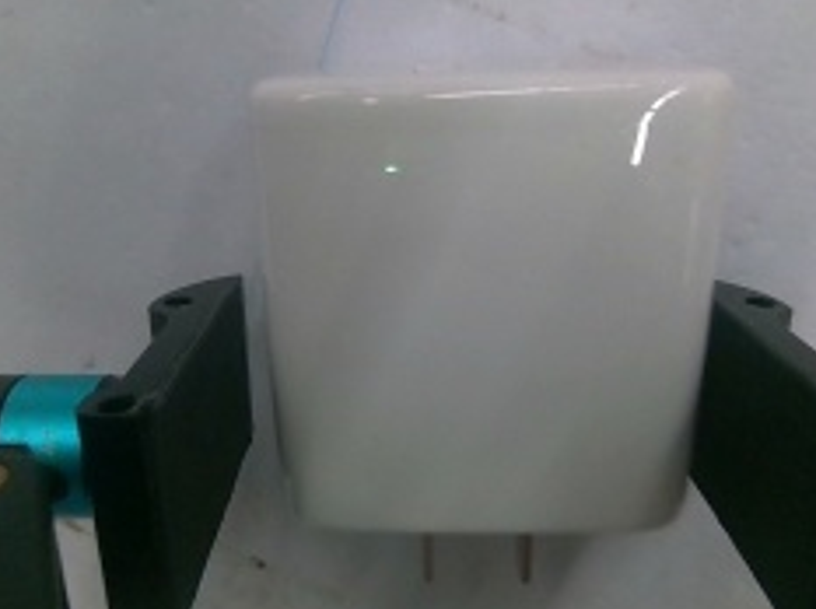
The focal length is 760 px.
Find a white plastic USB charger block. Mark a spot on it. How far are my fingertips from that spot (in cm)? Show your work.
Where the fingertips would meet: pixel (460, 339), depth ≈ 11.2 cm
White plastic USB charger block: pixel (492, 208), depth ≈ 6.8 cm
Ahead = object depth - fingertip depth = 6.8 - 11.2 = -4.4 cm
Right of the fingertips ≈ -0.1 cm
Down from the fingertips ≈ -1.2 cm
Distance = √(ahead² + right² + down²) = √((-4.4)² + (-0.1)² + (-1.2)²) = 4.6 cm
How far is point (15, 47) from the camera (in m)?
0.10
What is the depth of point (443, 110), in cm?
6.7
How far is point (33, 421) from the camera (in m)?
0.07
